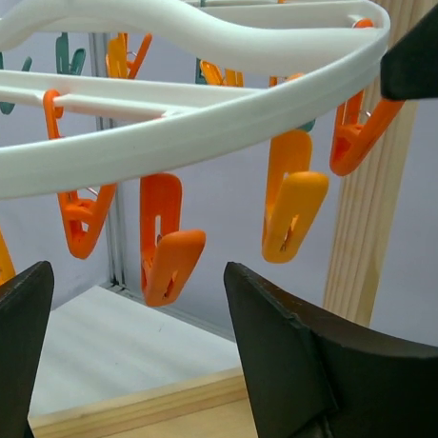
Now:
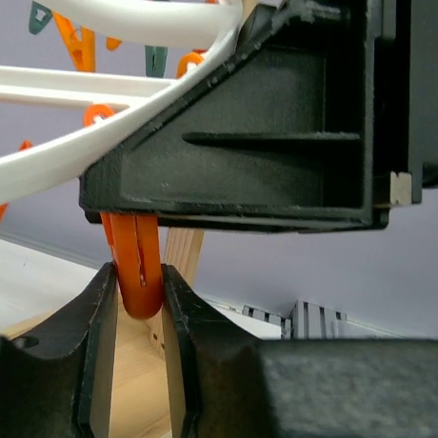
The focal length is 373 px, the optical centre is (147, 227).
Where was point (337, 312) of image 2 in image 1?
out of view
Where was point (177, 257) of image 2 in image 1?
hidden
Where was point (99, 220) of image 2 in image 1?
moved
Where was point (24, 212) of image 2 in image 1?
hidden
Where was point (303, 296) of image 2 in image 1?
out of view
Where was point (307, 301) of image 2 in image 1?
out of view
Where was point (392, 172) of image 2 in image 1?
out of view
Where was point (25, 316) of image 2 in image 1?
[156, 385]
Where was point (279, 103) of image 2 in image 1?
out of view
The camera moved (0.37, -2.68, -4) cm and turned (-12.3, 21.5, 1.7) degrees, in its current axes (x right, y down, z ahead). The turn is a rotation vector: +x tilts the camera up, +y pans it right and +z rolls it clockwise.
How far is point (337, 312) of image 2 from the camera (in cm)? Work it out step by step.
Same point in image 1: out of view, so can't triangulate
Estimated depth ≈ 68.7 cm
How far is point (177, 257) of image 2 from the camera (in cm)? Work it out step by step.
Same point in image 1: hidden, so can't triangulate
Estimated depth ≈ 46.4 cm
